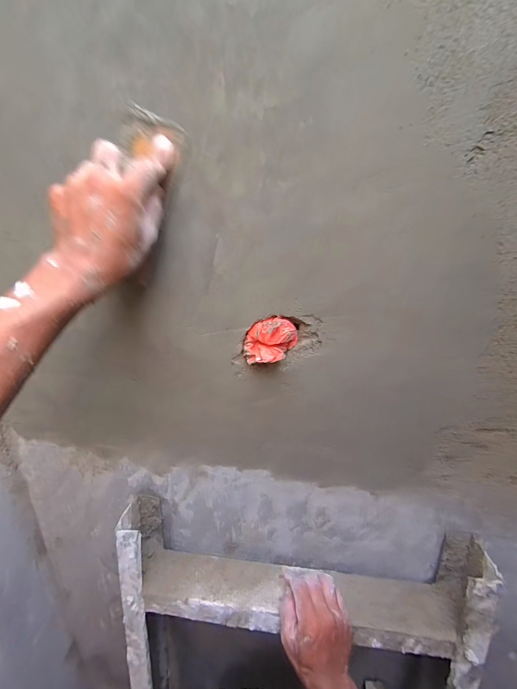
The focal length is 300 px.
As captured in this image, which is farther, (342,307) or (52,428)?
(52,428)

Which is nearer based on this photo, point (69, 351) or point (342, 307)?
point (342, 307)

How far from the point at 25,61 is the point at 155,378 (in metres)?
0.352

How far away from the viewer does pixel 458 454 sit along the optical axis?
0.399 meters

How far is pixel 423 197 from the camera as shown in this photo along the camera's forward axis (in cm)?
28.9

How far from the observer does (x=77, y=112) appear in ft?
0.994

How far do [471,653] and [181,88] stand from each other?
739 millimetres

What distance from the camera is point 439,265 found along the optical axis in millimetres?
311

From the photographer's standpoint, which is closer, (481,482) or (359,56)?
(359,56)

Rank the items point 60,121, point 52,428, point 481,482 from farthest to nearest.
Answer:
point 52,428
point 481,482
point 60,121

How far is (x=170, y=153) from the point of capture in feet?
0.967

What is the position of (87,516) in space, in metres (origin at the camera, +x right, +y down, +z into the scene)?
(-0.306, 0.308, 0.541)

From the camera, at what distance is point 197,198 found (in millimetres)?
314

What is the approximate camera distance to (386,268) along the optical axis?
316mm

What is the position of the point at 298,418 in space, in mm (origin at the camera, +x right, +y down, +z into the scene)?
(54, 99, 407)

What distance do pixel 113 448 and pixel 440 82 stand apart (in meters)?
0.585

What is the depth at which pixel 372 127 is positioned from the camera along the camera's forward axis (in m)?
0.276

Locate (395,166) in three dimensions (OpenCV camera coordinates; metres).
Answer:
(0.128, -0.167, 0.285)

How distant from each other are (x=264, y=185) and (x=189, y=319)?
170 millimetres

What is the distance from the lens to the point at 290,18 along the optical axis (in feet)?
0.838

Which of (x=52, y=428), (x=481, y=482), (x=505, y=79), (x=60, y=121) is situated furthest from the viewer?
(x=52, y=428)

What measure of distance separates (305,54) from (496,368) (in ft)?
1.223

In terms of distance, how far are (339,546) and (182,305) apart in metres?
0.456
